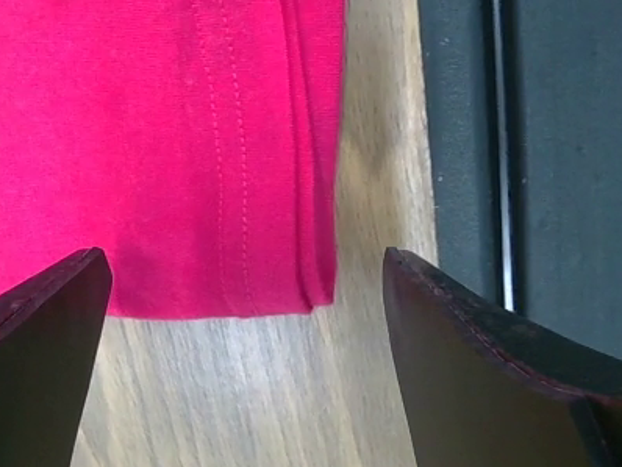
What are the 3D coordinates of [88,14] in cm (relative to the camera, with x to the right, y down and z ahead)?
(-5.4, -5.3, 14.2)

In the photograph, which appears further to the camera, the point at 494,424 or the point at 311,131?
the point at 311,131

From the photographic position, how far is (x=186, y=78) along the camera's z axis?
0.148m

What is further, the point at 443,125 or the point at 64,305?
the point at 443,125

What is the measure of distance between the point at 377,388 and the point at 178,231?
0.247 ft

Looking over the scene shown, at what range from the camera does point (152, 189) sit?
15.8 centimetres

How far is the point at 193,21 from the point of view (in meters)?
0.141

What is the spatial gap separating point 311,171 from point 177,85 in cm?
4.0

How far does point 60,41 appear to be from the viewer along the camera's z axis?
0.145 m

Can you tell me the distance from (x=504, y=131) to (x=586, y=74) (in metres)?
0.024

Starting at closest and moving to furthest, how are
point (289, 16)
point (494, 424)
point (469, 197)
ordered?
1. point (494, 424)
2. point (289, 16)
3. point (469, 197)

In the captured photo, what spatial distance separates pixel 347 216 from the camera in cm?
16.7

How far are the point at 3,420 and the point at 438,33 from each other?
12.7 cm

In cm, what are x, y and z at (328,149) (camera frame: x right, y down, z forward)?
(0.5, -2.2, 15.8)

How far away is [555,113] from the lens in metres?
0.158

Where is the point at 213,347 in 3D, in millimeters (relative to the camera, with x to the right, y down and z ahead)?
(-29, 33, 180)

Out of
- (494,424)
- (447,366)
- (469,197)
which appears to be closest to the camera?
(494,424)

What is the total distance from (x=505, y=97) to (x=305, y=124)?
5.2cm

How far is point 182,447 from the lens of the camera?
19.2 centimetres

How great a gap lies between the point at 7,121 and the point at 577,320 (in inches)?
6.48

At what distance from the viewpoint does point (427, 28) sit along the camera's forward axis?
15.2 cm

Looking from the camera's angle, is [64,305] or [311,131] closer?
[64,305]

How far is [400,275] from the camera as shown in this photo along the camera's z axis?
0.137 m
